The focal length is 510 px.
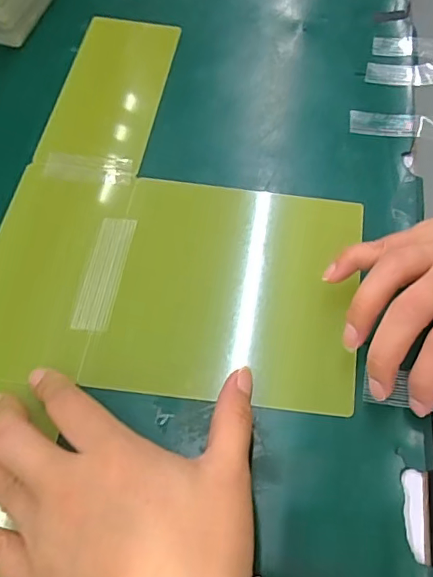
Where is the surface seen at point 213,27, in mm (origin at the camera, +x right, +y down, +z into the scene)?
(1, -196, 392)

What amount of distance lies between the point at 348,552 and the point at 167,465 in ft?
0.311

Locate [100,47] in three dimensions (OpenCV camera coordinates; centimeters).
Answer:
(-7.9, -17.1, 38.1)

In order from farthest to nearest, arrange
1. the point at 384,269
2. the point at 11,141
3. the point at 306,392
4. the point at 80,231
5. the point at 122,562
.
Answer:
the point at 11,141 > the point at 80,231 > the point at 306,392 > the point at 384,269 > the point at 122,562

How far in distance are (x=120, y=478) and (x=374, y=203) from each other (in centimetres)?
21.4

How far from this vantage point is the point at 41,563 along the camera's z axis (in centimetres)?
20.5

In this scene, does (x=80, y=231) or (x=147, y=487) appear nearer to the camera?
(x=147, y=487)

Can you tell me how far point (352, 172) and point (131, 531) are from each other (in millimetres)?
244

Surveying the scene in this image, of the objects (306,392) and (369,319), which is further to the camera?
(306,392)

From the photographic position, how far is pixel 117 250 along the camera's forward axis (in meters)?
0.311

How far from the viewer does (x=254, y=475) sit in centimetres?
24.5

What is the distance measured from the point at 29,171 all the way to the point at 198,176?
10.3cm

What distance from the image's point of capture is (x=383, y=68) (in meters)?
0.366

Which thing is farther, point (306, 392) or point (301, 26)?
point (301, 26)

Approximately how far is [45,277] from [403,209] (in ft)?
0.710

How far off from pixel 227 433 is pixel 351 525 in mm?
74

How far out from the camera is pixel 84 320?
28.8 cm

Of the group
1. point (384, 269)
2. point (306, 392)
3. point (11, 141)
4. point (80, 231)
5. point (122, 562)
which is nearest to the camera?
point (122, 562)

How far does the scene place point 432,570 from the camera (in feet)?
0.702

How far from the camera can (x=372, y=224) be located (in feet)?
1.000

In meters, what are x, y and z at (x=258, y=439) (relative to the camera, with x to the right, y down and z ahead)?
(0.022, 0.076, 0.252)

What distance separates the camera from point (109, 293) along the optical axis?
29.7 cm

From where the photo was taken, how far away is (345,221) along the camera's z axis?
30.5 cm
